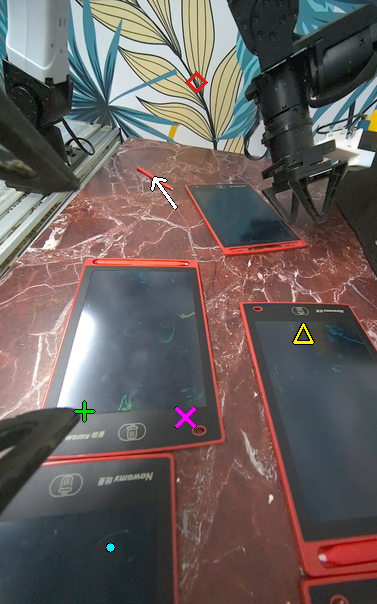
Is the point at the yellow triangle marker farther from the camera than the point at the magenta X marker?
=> Yes.
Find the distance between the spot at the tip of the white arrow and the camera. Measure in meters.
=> 0.463
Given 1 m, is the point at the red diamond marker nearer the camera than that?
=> Yes.
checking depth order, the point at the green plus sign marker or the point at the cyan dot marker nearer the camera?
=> point at the cyan dot marker
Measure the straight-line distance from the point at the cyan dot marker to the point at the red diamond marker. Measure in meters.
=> 0.826
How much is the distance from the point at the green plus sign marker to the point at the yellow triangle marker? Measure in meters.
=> 0.228
